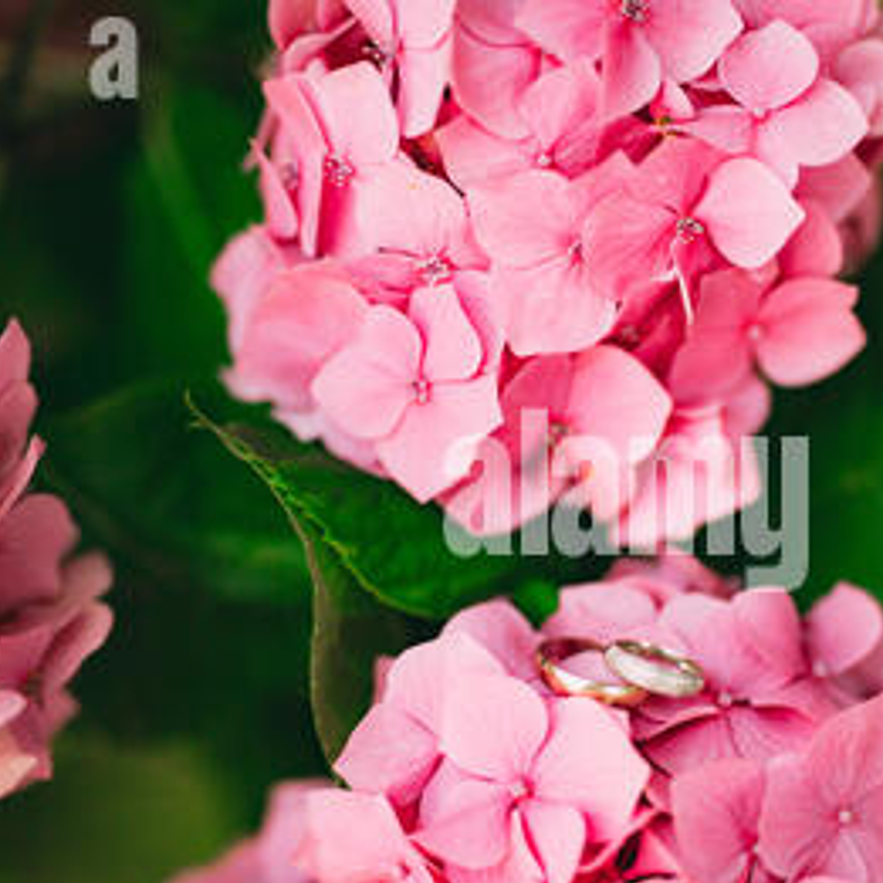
Q: What's the biggest dimension of the ring band seen at (576, 681)?
A: 2.3 cm end to end.
Q: Figure out the length of the pink petal seen at (370, 377).
A: Best guess, 2.5 cm.
Q: How long is the pair of gold rings seen at (624, 668) please?
A: 3.1 cm or so.
Q: Camera-to-four-petaled blossom seen at (850, 806) range?
A: I'd say 45.2 cm.
